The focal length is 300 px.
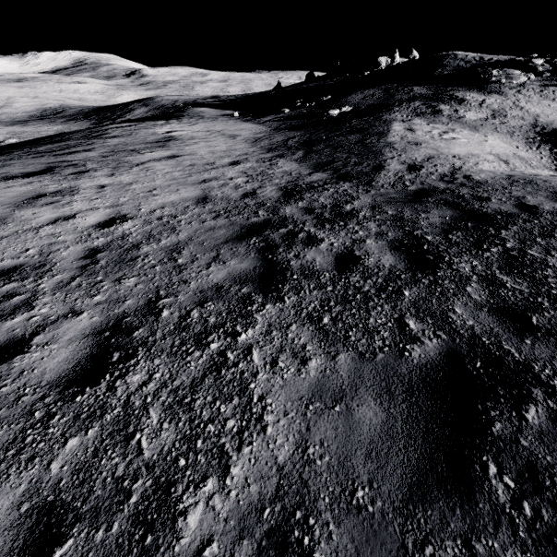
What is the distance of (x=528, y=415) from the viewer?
2164 millimetres

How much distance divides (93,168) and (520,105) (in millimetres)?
23951

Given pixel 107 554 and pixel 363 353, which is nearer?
pixel 107 554

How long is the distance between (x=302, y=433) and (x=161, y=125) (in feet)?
76.4

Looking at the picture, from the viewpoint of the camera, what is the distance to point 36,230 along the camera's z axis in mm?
5526

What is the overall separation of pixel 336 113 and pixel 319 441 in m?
23.1

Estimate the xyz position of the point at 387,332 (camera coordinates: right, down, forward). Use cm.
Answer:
(109, 54, 299)

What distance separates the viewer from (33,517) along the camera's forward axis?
69.1 inches

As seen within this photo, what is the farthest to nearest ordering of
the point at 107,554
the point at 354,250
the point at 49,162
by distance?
the point at 49,162 → the point at 354,250 → the point at 107,554

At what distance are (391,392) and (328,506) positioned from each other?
98cm

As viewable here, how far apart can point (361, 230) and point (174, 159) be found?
8.74 meters

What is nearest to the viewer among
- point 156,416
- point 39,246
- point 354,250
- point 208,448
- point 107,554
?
point 107,554

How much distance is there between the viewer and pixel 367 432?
2.13 metres

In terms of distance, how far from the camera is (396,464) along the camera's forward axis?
1.94 metres

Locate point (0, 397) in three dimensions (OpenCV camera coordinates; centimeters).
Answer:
(-235, 101, 247)

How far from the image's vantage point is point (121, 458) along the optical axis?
80.2 inches

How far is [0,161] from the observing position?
9.89 m

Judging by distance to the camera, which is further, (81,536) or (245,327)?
(245,327)

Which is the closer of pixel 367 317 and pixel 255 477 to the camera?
pixel 255 477

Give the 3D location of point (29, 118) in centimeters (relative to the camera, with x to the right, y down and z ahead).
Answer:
(-6278, -4042, 7271)

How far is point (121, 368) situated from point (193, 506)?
1437 millimetres

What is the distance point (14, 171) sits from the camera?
878 cm

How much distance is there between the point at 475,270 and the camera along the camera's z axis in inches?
152
